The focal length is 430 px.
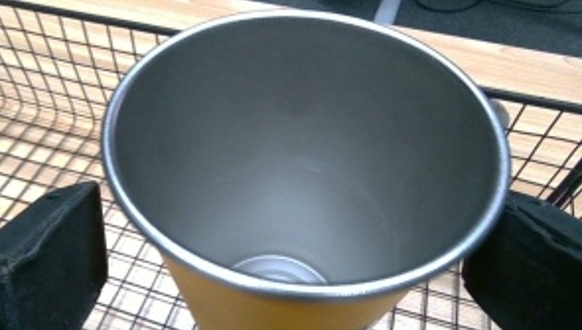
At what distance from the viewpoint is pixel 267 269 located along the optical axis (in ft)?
0.583

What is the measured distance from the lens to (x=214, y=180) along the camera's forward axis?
0.467 feet

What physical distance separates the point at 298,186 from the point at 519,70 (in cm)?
23.1

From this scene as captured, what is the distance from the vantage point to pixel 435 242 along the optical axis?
0.348 ft

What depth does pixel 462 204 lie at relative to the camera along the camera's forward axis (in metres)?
0.094

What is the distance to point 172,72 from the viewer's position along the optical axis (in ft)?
0.361

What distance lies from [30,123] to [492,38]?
1.589 metres

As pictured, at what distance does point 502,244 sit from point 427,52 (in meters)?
0.055

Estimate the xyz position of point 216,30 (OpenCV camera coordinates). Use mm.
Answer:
(-20, -36, 115)

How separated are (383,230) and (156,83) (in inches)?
3.24

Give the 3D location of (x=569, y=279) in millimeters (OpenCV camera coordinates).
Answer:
(42, 18, 68)

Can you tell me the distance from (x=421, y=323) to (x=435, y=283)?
0.021 meters

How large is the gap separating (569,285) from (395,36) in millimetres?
74

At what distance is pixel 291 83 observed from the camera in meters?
0.134

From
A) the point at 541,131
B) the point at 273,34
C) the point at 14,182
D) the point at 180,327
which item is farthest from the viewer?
the point at 541,131

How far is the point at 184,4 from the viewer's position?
1.154 ft

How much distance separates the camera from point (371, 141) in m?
0.136

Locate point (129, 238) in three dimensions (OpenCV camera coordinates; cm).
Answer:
(-7.8, 3.5, 19.9)

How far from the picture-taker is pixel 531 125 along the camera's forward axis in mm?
277

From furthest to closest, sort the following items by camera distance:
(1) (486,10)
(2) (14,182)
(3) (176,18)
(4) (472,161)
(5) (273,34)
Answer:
(1) (486,10) > (3) (176,18) > (2) (14,182) > (5) (273,34) > (4) (472,161)

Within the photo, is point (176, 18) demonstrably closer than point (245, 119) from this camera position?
No

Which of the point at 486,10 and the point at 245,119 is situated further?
the point at 486,10

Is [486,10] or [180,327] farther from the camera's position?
[486,10]
